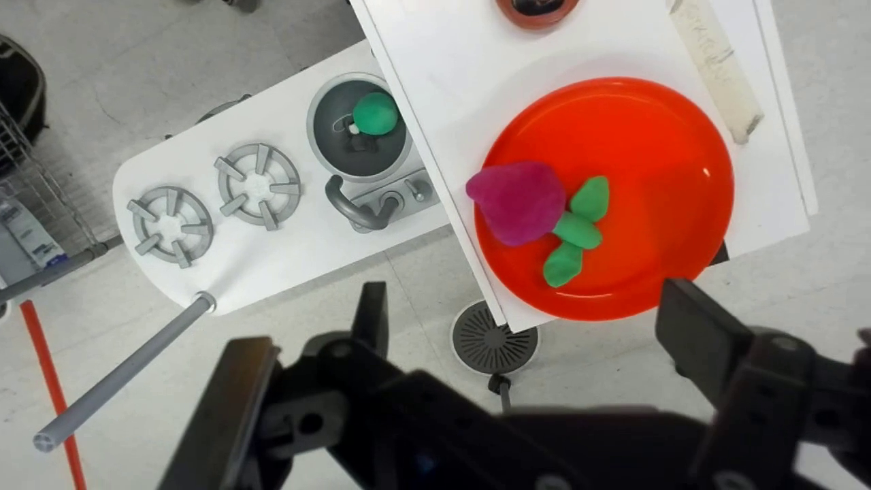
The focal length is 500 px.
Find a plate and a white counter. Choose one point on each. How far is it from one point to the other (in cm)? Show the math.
Plate: at (653, 143), depth: about 36.4 cm
White counter: at (312, 238), depth: about 82.6 cm
Offset across the image: about 36.7 cm
Depth offset = 82.6 - 36.4 = 46.2 cm
Total distance = sqrt(offset across the image^2 + depth offset^2) = sqrt(36.7^2 + 46.2^2) = 59.0 cm
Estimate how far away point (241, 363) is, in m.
0.107
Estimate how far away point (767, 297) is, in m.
1.224
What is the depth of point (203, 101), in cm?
121.5
